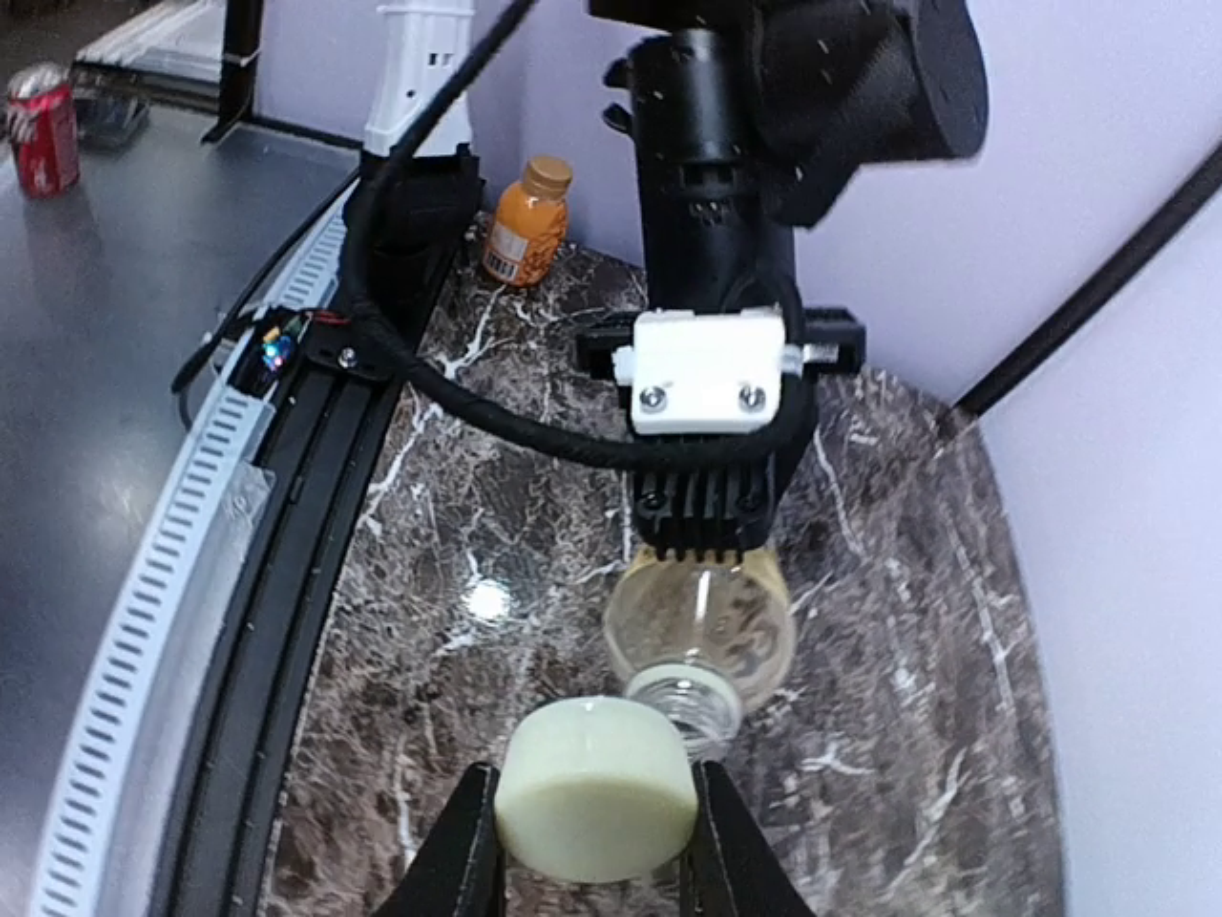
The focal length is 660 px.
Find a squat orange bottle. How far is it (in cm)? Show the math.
Position in the image: (526, 216)
Endpoints: (494, 209), (563, 232)
Size in the image = √((563 − 494)² + (232 − 209)²) = 73 px
Real size ≈ 6.3 cm
Distance from the camera = focal length × real size / size in the image = 660 × 6.3 / 73 = 57.0 cm
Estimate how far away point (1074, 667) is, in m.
0.569
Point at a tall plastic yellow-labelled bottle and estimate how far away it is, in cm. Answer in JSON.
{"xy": [699, 621], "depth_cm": 17.0}
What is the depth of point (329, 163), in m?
0.583
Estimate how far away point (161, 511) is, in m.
0.350
